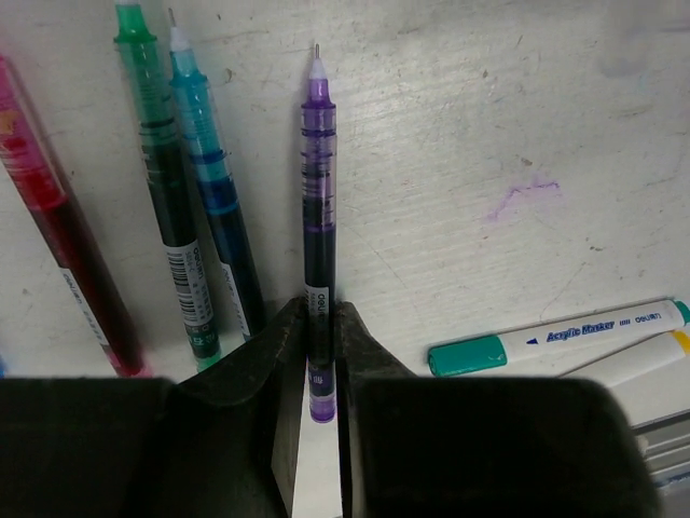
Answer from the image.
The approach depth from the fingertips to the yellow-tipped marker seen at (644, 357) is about 1.4 cm.
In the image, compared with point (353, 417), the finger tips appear higher.
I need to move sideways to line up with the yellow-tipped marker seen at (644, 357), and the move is 15.6 cm right.
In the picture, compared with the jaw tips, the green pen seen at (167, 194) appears higher.
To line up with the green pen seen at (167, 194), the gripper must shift left.
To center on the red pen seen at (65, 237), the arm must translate left.
